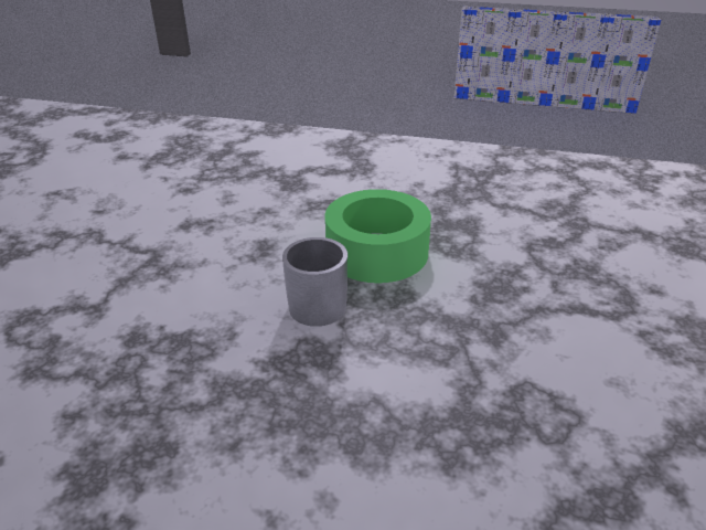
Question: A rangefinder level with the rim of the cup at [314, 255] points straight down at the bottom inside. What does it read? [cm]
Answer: 5.9 cm

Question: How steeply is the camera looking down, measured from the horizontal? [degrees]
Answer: 36 deg

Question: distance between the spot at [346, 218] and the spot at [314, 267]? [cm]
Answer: 9.3 cm

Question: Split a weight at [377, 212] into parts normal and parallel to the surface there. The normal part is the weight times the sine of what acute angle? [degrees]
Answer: 0 deg

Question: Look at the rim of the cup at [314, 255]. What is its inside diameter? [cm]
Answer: 5.2 cm

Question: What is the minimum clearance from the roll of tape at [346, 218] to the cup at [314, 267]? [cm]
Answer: 2.7 cm

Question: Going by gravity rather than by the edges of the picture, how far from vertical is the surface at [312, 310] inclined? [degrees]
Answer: 3 deg

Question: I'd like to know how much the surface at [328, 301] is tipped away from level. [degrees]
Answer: 88 deg

